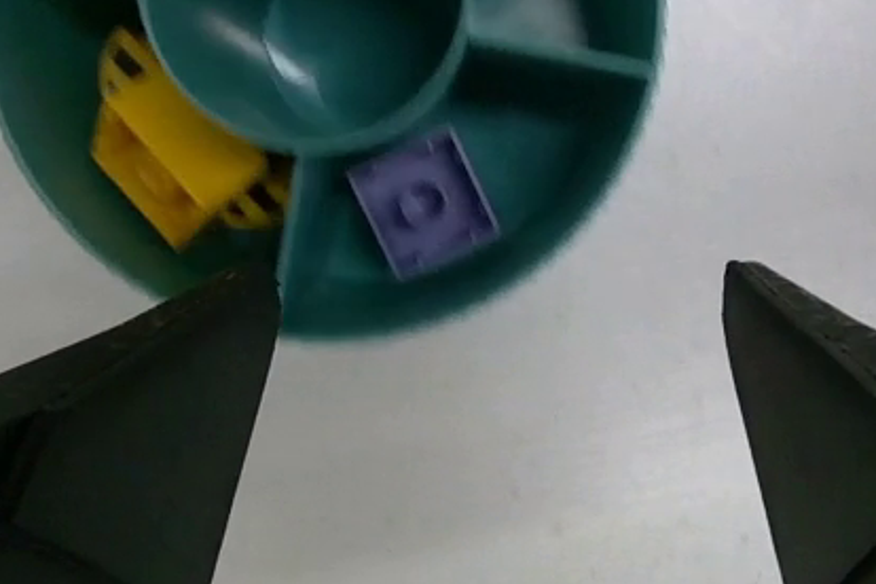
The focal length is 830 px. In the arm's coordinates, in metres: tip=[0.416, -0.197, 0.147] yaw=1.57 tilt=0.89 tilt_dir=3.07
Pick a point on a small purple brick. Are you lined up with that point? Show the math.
Small purple brick: pixel (424, 204)
Where the gripper would land if lowered straight down: (478, 248)
Error right in the picture ≈ -0.015 m
Error up in the picture ≈ 0.012 m
Picture right, in the arm's axes = (cos(yaw), sin(yaw)) = (cos(1.57), sin(1.57)) = (0.001, 1.000)
Picture up, in the arm's axes = (-sin(yaw), cos(yaw)) = (-1.000, 0.001)
Move = error right * picture right + error up * picture up = -0.015 * (0.001, 1.000) + 0.012 * (-1.000, 0.001) = (-0.012, -0.015) m
Target = tip + move = (0.416, -0.197) + (-0.012, -0.015) = (0.404, -0.212) m
Distance to move = sqrt((-0.012)^2 + (-0.015)^2) = 0.019 m
Lined up (within 0.02 m)? 0.019 < 0.02, so yes
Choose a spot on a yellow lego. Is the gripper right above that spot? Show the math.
Yellow lego: pixel (189, 172)
Where the gripper would land if lowered straight down: (478, 248)
Error right in the picture ≈ -0.066 m
Error up in the picture ≈ 0.020 m
Picture right, in the arm's axes = (cos(yaw), sin(yaw)) = (cos(1.57), sin(1.57)) = (0.001, 1.000)
Picture up, in the arm's axes = (-sin(yaw), cos(yaw)) = (-1.000, 0.001)
Move = error right * picture right + error up * picture up = -0.066 * (0.001, 1.000) + 0.020 * (-1.000, 0.001) = (-0.020, -0.066) m
Target = tip + move = (0.416, -0.197) + (-0.020, -0.066) = (0.396, -0.263) m
Distance to move = sqrt((-0.020)^2 + (-0.066)^2) = 0.069 m
Lined up (within 0.02 m)? 0.069 >= 0.02, so no
